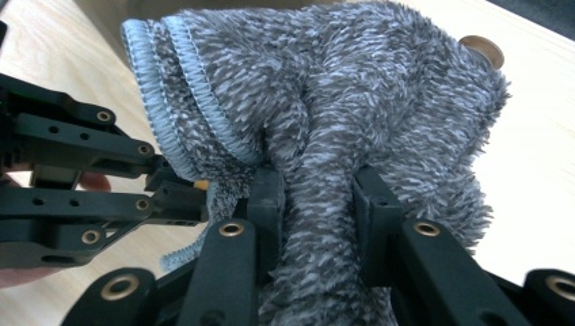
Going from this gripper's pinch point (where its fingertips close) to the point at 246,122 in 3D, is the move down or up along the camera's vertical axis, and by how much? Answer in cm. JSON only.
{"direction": "up", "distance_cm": 1.8}

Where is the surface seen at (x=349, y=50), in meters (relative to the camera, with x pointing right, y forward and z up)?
(0.021, 0.097, 0.037)

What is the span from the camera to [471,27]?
0.321 m

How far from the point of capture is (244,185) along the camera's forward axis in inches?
3.76

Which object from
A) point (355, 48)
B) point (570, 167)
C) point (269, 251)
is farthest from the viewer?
point (570, 167)

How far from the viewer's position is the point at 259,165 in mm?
94

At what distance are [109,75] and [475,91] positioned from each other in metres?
0.285

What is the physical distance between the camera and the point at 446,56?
0.365 ft

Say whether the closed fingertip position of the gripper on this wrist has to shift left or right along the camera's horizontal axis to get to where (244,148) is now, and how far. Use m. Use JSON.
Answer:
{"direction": "left", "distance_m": 0.022}

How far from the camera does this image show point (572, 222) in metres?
0.239

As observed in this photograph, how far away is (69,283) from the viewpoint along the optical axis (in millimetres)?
199

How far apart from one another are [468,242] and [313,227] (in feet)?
0.215

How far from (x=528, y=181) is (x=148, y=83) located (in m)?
0.300

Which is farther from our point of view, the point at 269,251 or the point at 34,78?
the point at 34,78

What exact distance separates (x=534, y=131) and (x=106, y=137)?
34.2 cm

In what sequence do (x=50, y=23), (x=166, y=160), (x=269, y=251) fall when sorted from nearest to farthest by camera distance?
(x=269, y=251)
(x=166, y=160)
(x=50, y=23)

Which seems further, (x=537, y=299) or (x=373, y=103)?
(x=373, y=103)

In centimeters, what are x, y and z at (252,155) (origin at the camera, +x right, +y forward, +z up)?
(-1.1, 9.1, 0.2)

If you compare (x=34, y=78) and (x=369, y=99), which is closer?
(x=369, y=99)

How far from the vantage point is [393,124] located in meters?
0.099

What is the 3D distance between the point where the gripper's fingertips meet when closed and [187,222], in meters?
0.072

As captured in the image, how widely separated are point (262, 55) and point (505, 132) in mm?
275

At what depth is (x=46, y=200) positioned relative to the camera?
10.7cm

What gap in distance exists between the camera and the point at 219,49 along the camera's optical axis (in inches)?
3.32

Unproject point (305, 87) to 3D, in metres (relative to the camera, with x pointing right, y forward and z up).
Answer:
(0.006, 0.094, 0.024)

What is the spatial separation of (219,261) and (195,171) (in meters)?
0.039

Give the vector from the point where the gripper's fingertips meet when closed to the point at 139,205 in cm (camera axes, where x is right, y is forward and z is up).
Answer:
(-7.2, 1.4, -1.2)
